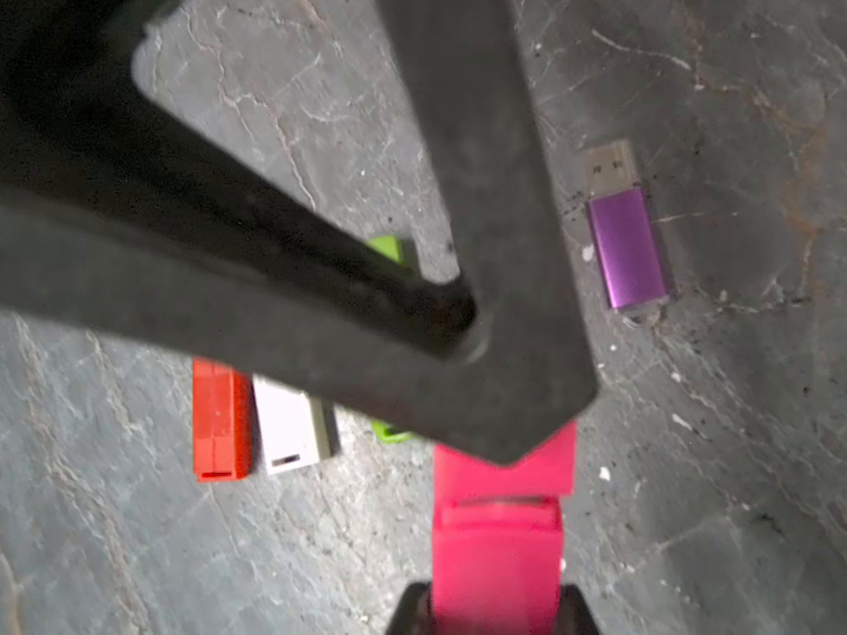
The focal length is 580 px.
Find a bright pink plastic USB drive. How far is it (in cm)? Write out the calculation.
Position in the image: (492, 568)
Endpoints: (431, 569), (562, 572)
Apparent size = sqrt((562 - 431)^2 + (572 - 569)^2) = 131 px
Physical size: about 1.9 cm
Depth = focal length * physical size / apparent size = 580 * 1.9 / 131 = 8.4 cm
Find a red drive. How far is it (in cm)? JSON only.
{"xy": [220, 420], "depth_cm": 18.3}
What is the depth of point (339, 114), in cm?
19.8
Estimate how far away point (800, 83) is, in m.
0.174
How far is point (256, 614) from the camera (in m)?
0.181
